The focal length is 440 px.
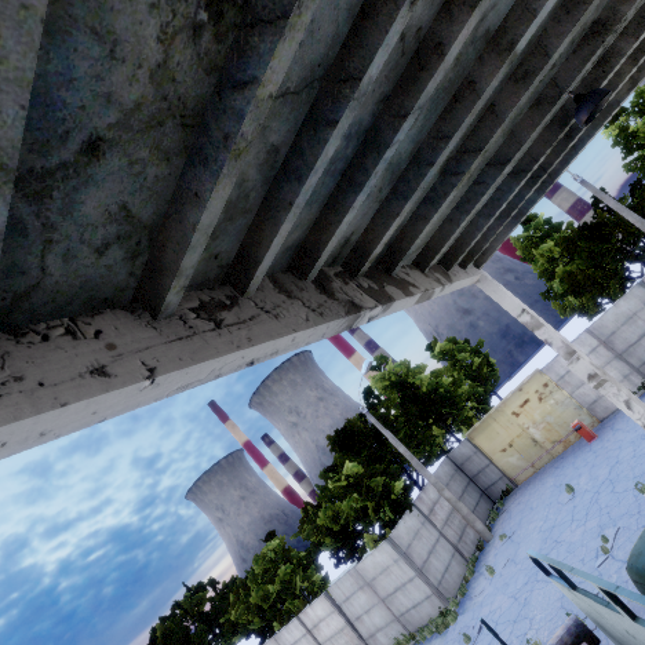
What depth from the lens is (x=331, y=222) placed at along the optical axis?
473cm

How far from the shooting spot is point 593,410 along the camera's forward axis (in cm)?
2127

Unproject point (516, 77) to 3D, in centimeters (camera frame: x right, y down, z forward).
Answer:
(237, -297, 543)

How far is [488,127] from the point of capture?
5.68 m

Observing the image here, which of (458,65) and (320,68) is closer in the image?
(320,68)

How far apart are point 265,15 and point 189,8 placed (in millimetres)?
383

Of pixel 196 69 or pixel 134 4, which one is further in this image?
pixel 196 69

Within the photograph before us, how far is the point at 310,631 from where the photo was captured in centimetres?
2234

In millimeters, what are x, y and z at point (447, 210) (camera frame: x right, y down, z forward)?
(2046, -1818, 7208)

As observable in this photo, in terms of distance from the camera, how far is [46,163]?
85.1 inches

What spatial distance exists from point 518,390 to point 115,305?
925 inches

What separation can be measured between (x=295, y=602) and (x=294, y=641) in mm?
2075

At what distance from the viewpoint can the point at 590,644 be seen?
4.33 meters

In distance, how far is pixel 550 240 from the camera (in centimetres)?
2836

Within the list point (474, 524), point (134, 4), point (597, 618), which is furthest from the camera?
point (474, 524)

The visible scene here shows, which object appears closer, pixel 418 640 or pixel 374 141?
pixel 374 141

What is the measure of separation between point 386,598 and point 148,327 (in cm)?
2090

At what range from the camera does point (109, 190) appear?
8.34ft

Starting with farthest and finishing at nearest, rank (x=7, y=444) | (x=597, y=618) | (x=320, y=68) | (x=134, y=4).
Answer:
1. (x=597, y=618)
2. (x=320, y=68)
3. (x=7, y=444)
4. (x=134, y=4)

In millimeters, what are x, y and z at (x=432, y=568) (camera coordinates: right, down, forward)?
(4844, 10843, 18771)

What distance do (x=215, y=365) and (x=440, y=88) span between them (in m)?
3.69

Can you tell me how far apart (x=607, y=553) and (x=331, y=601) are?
46.0 ft

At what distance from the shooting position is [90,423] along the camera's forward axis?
2671 mm
